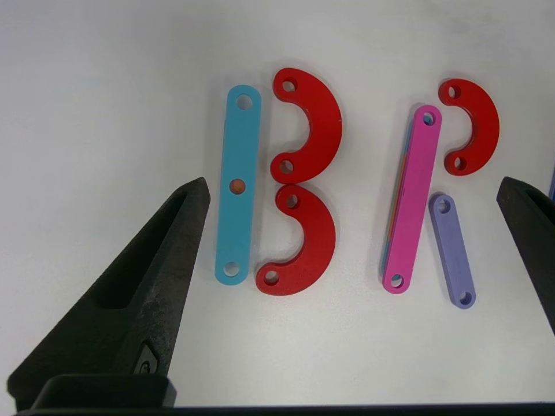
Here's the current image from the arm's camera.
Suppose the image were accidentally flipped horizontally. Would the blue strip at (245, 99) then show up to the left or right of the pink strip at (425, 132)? right
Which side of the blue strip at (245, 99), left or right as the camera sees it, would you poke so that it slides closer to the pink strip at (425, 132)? left
